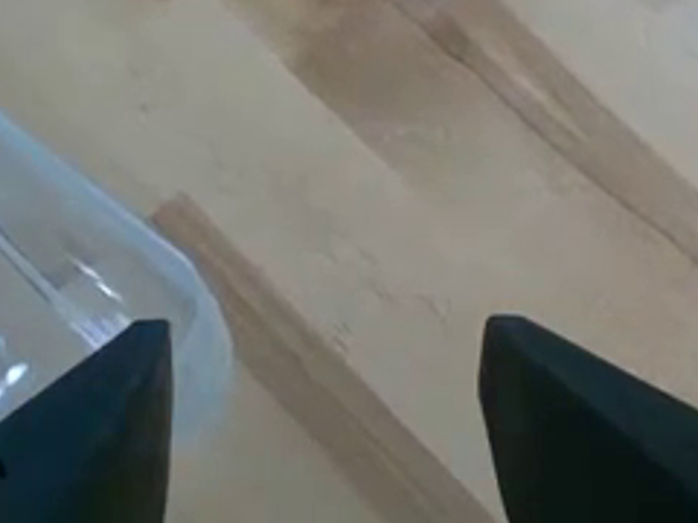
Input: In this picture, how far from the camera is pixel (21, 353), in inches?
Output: 8.8 inches
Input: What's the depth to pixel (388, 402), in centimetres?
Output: 23.3 centimetres
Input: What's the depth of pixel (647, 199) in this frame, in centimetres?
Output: 25.6 centimetres
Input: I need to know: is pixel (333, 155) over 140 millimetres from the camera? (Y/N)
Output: Y
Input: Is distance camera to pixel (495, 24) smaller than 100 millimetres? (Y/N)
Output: N
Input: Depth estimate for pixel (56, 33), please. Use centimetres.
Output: 24.8 centimetres
